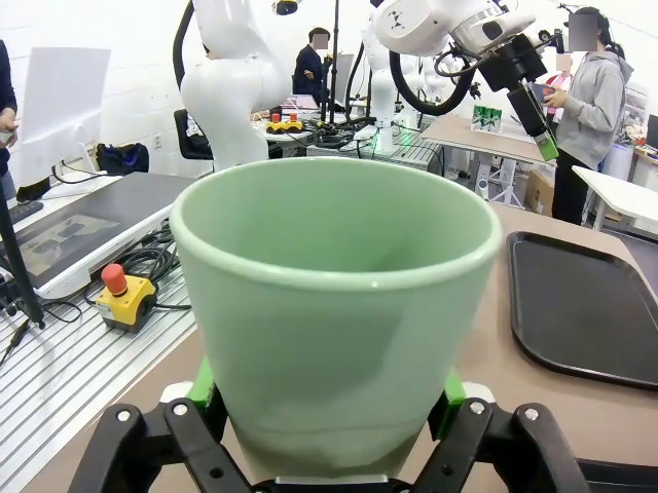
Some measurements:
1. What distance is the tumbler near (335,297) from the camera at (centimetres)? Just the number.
6.1
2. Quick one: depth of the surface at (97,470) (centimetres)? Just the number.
6.5
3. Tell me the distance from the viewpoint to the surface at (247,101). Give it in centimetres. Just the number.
60.6
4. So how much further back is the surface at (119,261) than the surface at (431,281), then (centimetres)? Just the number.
62.5
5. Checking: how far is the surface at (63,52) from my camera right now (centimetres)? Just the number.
72.1
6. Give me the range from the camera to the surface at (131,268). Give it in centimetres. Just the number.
68.3
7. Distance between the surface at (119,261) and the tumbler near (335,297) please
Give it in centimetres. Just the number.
76.4
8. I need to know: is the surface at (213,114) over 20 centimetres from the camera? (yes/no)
yes
